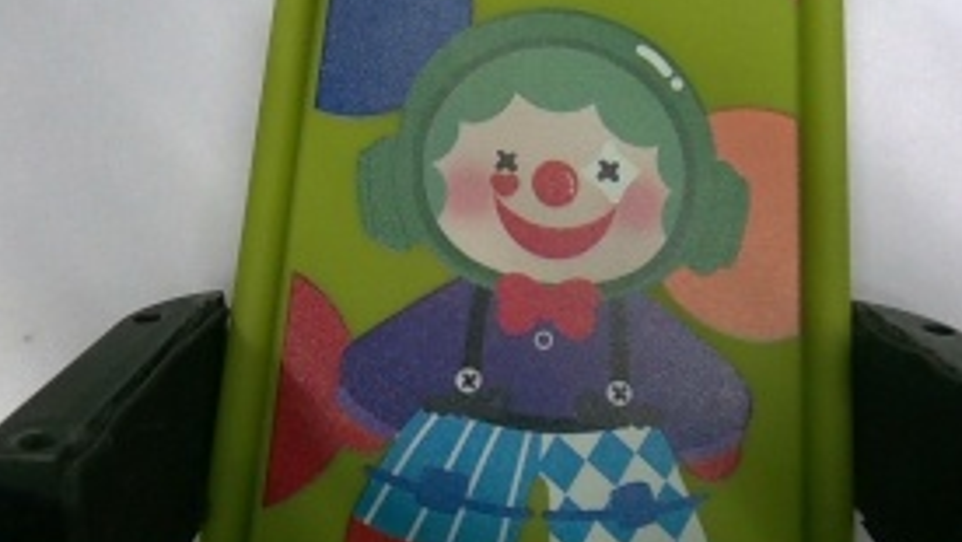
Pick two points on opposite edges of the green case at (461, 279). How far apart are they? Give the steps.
Real size ~ 6.6 cm
Edge pixels: (239, 279), (844, 279)
Size in the image = 844 - 239 = 605 px
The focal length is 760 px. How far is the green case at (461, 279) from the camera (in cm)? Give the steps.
Depth = focal length * real size / size in the image = 760 * 6.6 / 605 = 8.3 cm
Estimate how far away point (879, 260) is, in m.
0.105
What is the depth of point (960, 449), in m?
0.068
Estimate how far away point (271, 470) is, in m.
0.080
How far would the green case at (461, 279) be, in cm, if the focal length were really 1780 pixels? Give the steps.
Depth = focal length * real size / size in the image = 1780 * 6.6 / 605 = 19.4 cm
